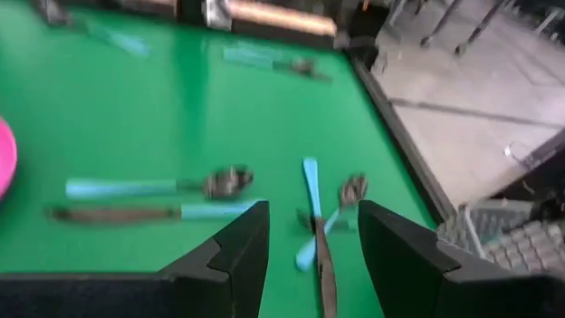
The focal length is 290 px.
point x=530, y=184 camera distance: 144.2 centimeters
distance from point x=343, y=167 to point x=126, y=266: 31.6 centimeters
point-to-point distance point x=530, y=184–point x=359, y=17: 163.5 centimeters
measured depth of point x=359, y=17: 229.9 centimeters
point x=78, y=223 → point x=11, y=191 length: 7.4 centimeters
